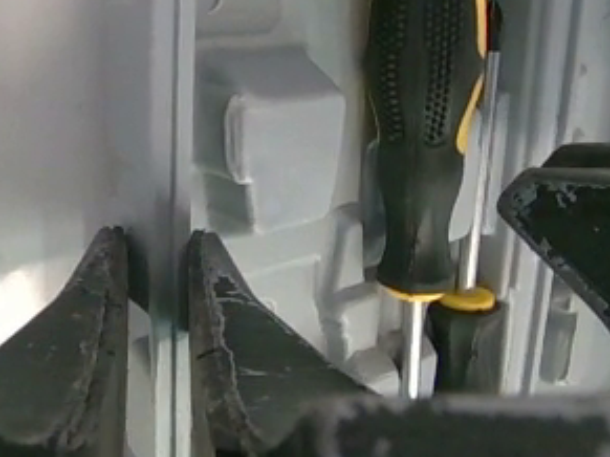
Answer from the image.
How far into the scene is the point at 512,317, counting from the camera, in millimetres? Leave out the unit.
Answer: 235
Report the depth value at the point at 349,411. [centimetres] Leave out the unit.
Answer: 3.6
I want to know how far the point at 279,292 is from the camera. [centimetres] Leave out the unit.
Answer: 18.5
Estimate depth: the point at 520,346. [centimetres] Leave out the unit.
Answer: 24.3
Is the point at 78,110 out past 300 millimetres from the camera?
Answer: No
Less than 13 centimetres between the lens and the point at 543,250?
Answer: No
